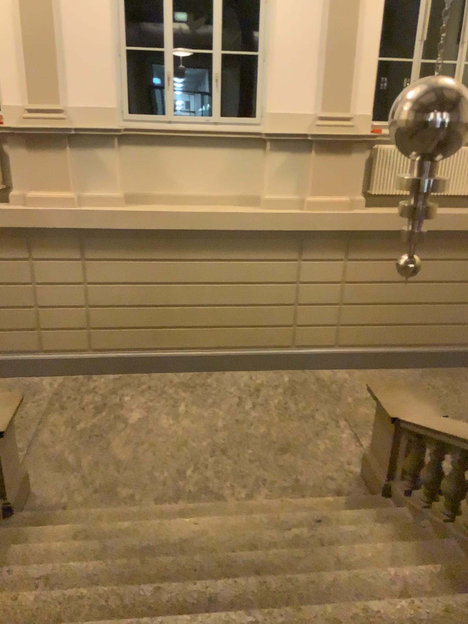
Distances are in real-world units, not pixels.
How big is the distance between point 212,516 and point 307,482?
1.18 meters

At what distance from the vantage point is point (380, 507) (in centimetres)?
412

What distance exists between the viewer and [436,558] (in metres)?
3.19

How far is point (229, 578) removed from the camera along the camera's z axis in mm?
2959

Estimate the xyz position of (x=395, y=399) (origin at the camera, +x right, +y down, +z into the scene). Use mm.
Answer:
(1370, 801, 4363)

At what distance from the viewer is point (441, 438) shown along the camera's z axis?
3.71 m

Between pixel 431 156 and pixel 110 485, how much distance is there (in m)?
3.87

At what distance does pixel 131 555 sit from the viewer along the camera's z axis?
327 cm

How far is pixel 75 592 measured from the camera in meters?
2.83

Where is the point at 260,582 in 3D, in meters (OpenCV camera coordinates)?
(0.16, 1.55, 2.88)

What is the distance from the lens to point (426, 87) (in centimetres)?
356

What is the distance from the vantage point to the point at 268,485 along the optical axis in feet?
15.4

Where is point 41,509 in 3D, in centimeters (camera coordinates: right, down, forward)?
(-153, 164, 413)

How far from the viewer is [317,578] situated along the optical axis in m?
2.90
